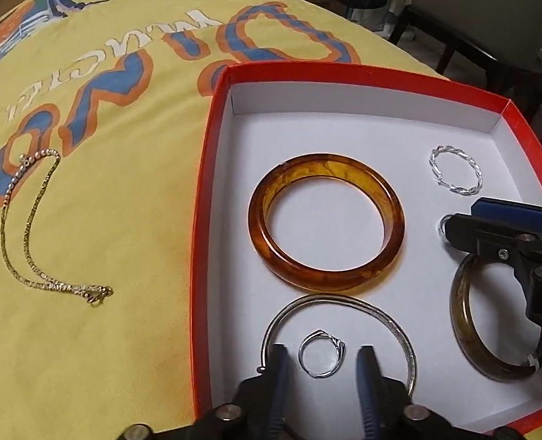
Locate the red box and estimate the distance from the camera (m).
(x=210, y=215), 0.131 m

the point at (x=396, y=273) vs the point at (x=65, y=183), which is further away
The point at (x=65, y=183)

